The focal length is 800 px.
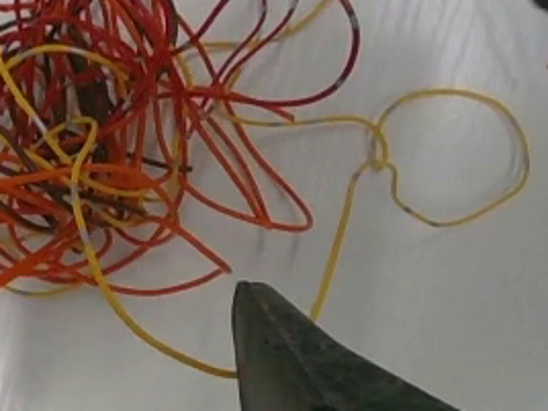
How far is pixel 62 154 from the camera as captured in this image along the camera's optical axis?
0.735 ft

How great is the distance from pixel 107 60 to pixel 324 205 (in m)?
0.084

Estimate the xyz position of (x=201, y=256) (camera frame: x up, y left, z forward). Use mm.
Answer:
(-16, 24, 256)

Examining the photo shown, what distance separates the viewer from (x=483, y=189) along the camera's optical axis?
10.90 inches

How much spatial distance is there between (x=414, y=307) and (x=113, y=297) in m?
0.097

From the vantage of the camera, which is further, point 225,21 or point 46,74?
point 225,21

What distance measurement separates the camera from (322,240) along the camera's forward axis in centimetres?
26.4

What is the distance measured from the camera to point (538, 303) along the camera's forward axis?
0.913 ft

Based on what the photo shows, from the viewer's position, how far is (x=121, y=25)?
0.780 feet

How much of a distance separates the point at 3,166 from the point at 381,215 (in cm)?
12.2

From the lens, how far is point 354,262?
0.873ft

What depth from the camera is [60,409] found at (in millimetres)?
244

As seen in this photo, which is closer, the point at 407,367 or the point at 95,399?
the point at 95,399

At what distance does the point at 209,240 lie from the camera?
25.7 cm

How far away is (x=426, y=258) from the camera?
27.1 centimetres

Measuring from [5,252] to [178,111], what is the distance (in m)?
0.070

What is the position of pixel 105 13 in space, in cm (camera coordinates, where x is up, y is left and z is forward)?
(5.8, 5.1, 23.6)

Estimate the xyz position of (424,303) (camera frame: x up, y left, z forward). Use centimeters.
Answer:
(-3.2, -4.7, 27.0)

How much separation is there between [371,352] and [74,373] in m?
0.095

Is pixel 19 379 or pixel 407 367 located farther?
pixel 407 367
